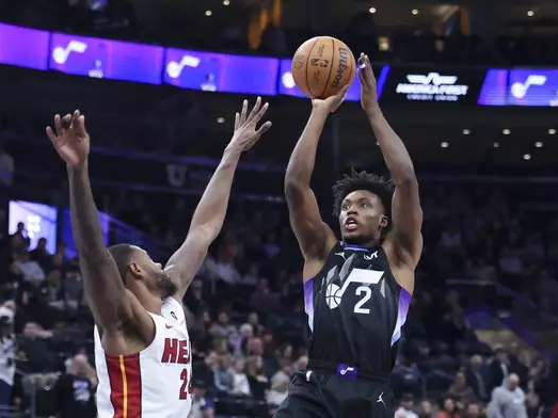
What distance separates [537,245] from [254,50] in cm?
674

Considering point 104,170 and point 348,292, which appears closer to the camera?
point 348,292

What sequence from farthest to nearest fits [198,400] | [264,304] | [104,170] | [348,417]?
[104,170]
[264,304]
[198,400]
[348,417]

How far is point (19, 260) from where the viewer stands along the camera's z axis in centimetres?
1617

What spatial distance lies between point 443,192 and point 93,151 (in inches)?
304

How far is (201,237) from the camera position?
252 inches

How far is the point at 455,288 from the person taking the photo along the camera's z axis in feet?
70.6

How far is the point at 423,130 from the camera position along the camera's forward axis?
88.6ft

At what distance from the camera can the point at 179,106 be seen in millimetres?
23805

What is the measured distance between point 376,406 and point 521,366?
12.0 metres

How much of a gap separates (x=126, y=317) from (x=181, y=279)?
0.92m

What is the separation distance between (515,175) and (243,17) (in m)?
6.83

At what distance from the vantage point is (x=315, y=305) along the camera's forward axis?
20.1ft

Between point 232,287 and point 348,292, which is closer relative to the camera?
point 348,292

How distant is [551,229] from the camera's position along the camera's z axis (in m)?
25.4

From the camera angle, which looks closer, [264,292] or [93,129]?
[264,292]

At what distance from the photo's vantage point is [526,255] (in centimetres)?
2369

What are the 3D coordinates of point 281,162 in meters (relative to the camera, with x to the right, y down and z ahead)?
(0.04, -0.92, 24.30)

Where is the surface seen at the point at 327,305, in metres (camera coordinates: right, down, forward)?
(0.24, 0.47, 6.05)

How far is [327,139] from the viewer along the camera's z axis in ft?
81.7

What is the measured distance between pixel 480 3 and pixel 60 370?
16970mm

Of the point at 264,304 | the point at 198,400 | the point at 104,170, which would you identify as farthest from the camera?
the point at 104,170

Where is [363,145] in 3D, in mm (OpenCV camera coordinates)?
(1908, -1437, 27836)
